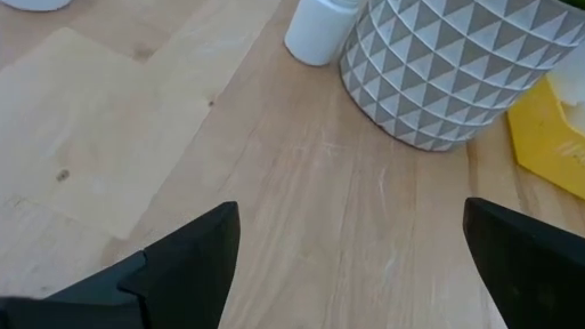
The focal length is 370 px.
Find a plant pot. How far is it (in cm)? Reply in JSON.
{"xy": [462, 51], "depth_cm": 21.1}
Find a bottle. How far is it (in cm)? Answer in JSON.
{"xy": [324, 7], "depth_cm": 24.2}
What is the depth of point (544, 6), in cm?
18.5
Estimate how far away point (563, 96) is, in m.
0.328
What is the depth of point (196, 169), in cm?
18.8
